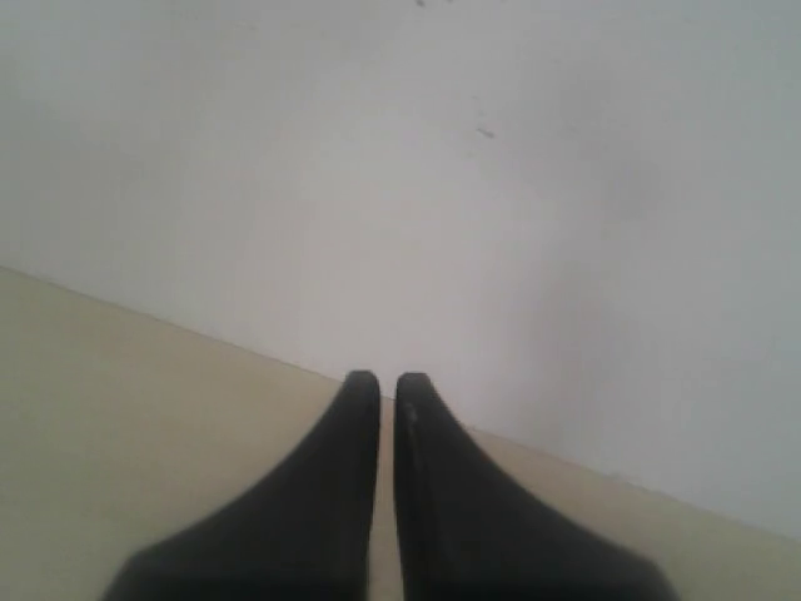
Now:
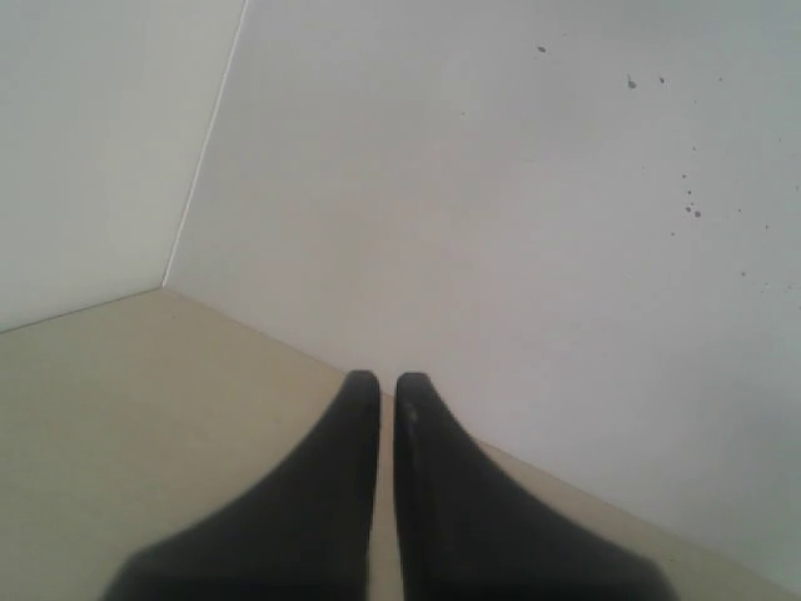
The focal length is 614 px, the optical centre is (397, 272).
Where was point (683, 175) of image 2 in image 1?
[481, 99]
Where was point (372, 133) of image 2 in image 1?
[161, 55]
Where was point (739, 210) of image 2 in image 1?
[530, 132]
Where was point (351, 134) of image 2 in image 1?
[136, 56]
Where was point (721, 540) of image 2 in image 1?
[529, 431]
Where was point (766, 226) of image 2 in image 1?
[553, 145]
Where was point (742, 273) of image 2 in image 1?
[535, 191]
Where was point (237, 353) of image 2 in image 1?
[27, 312]
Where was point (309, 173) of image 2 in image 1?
[91, 102]
